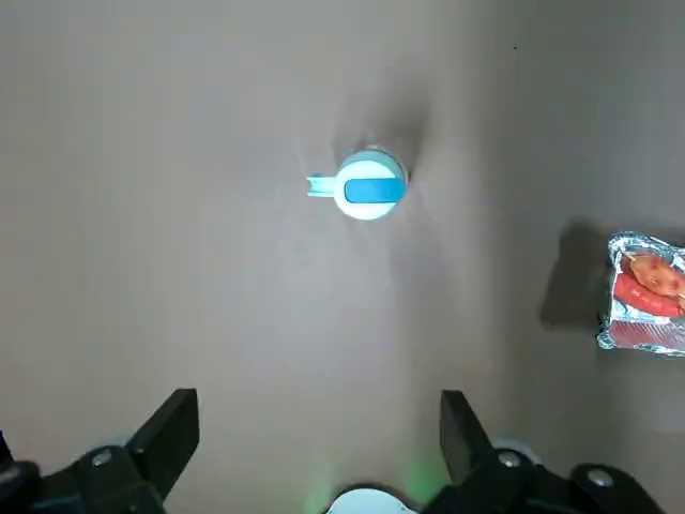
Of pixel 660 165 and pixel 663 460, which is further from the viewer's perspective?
pixel 663 460

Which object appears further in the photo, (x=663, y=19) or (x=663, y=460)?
(x=663, y=460)

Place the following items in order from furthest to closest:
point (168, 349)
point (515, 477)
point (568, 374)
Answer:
1. point (168, 349)
2. point (568, 374)
3. point (515, 477)

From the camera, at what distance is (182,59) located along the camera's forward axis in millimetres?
548

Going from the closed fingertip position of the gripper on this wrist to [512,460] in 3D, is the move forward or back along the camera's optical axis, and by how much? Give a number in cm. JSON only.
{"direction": "back", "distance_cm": 6.2}

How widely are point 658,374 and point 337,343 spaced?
463 millimetres

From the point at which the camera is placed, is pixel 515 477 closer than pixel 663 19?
Yes

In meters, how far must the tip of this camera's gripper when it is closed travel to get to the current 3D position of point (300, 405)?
0.554

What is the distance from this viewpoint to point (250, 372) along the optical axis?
26.36 inches

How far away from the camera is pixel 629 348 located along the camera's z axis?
57.7cm

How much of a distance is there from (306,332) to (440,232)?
0.249 meters

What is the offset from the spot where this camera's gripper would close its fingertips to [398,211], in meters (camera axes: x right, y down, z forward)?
(0.082, -0.121, 0.412)

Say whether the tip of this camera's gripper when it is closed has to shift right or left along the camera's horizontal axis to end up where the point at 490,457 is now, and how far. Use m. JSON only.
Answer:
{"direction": "right", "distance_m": 0.043}

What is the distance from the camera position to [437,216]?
56.3cm

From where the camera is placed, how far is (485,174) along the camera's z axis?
1.773 ft

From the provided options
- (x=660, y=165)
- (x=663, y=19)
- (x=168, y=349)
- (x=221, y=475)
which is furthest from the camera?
(x=221, y=475)

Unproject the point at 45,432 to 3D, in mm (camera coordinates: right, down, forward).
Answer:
(-554, 314, 763)

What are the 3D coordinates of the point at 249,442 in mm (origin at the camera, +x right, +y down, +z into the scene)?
(-162, 309, 709)

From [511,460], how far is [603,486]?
0.018 metres

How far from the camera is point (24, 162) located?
2.021 feet

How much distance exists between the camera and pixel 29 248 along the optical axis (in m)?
0.657

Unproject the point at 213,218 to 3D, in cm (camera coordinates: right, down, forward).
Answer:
(-19.1, -6.4, 60.5)

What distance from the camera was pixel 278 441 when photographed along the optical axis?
27.60 inches

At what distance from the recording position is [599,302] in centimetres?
56.4

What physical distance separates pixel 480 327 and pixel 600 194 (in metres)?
0.236

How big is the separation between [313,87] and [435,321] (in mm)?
365

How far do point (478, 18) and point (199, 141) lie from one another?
392 millimetres
